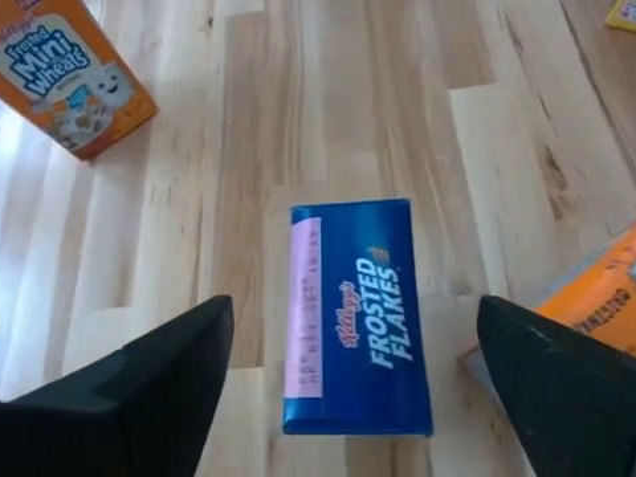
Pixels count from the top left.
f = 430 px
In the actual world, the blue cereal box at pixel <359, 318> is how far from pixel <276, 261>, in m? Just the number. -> 0.156
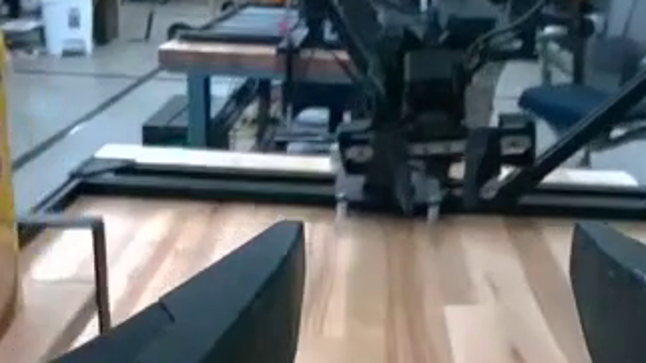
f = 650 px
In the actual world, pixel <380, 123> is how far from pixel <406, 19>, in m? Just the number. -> 0.174
